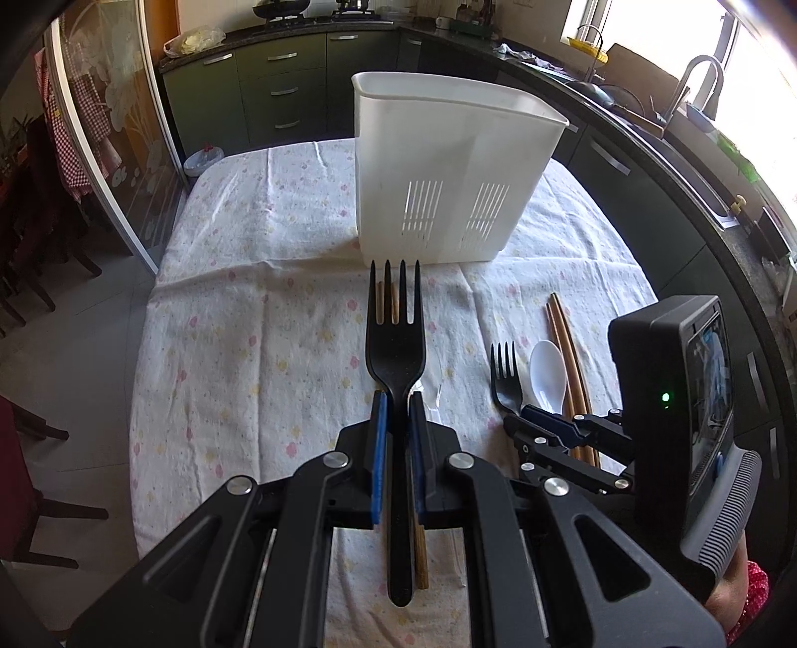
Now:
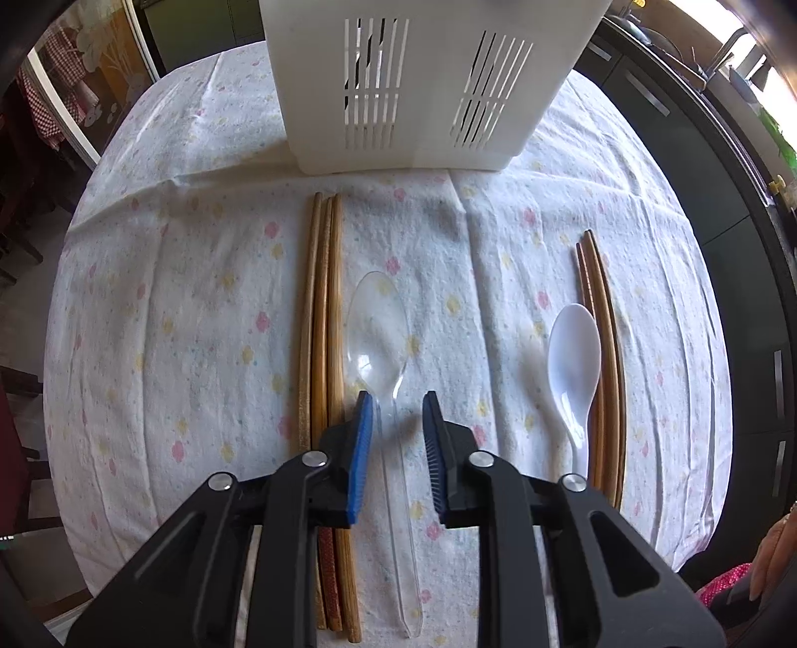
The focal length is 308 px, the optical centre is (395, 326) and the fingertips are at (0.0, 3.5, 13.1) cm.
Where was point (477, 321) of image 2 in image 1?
[485, 356]
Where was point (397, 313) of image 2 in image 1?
[437, 354]
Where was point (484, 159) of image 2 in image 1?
[482, 255]
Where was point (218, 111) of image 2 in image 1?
[286, 209]
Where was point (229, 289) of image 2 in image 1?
[329, 342]
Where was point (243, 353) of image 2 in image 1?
[343, 382]
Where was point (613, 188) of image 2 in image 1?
[573, 258]
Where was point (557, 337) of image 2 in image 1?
[534, 362]
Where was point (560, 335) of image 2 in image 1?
[536, 361]
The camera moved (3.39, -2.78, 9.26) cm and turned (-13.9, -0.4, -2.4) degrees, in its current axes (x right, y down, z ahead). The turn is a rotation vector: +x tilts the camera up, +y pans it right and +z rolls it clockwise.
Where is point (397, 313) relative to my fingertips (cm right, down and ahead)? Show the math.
Match in image 1: (437, 354)
Lens distortion: small
Corrected for the turn = (437, 354) rotated by (13.9, 0.4, 2.4) degrees = (440, 281)
Parallax in x = 440 - 397 = 43 px
Pixels from centre = 440 - 395 = 45 px
Depth = (focal length * move right - pixels from centre * move ahead) / parallax = (308 * 3.39 - 45 * 9.26) / 43 = (1044.12 - 416.7) / 43 = 627.42 / 43 = 14.6 cm
Right of the camera = (x - centre x) * depth / focal length = (397 - 395) * 14.6 / 308 = 0.1 cm
Down from the camera = (y - centre y) * depth / focal length = (313 - 326) * 14.6 / 308 = -0.6 cm
From the fingertips = (right, down, depth) - fingertips = (0.1, -0.6, 14.6) - (0.0, 3.5, 13.1) = (0.1, -4.1, 1.5) cm
Between the fingers? no
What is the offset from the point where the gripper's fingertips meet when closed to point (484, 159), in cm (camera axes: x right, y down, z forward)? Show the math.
Match in image 1: (482, 255)
Lens distortion: too large to triangulate
Depth ≈ 16.0 cm
Right of the camera ≈ 5.4 cm
Down from the camera ≈ -10.1 cm
From the fingertips = (right, down, depth) - fingertips = (5.4, -10.1, 16.0) - (0.0, 3.5, 13.1) = (5.4, -13.6, 2.9) cm
Between the fingers? no
